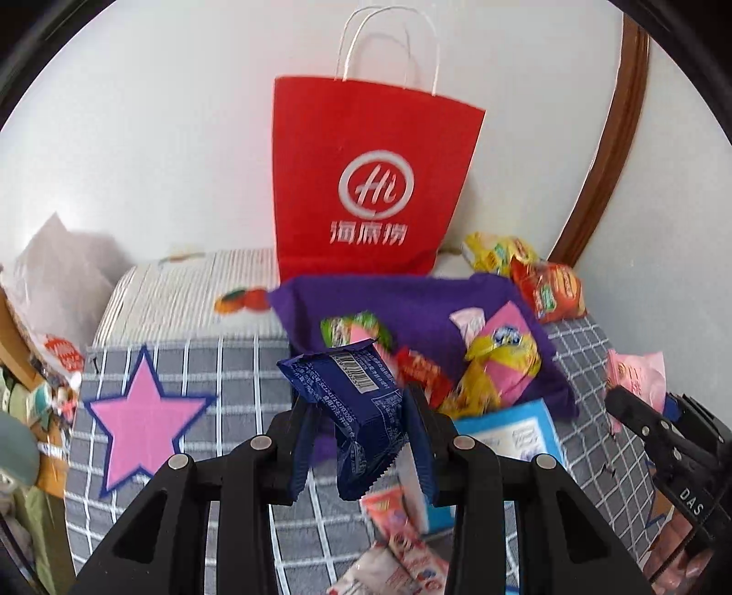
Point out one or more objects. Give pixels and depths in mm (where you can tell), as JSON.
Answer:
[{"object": "pink packet", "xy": [635, 375]}, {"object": "grey checked bedspread", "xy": [219, 365], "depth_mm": 278}, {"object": "red paper bag", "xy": [366, 179], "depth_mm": 276}, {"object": "purple cloth tray", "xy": [425, 305], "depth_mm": 377}, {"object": "dark blue snack packet", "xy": [352, 407], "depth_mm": 100}]

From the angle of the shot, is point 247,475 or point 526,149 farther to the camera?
point 526,149

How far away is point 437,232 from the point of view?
0.35 meters

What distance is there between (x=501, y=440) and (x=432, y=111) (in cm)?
32.3

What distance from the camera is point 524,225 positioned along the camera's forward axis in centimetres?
53.8

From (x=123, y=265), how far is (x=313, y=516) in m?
0.50

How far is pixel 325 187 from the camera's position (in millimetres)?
277

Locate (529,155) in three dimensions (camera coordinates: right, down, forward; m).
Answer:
(0.324, -0.312, 0.401)

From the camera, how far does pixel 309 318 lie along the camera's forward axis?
0.33 m

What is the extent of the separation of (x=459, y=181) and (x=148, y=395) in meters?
0.44

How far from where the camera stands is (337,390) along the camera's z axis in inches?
4.11

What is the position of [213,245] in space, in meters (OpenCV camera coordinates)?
(-0.241, -0.119, 0.407)

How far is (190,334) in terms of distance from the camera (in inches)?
11.76

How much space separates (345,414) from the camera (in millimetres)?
98

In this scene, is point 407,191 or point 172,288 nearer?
point 407,191

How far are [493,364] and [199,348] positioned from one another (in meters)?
0.34

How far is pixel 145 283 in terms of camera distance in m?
0.34

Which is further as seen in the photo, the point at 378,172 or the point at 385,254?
the point at 385,254
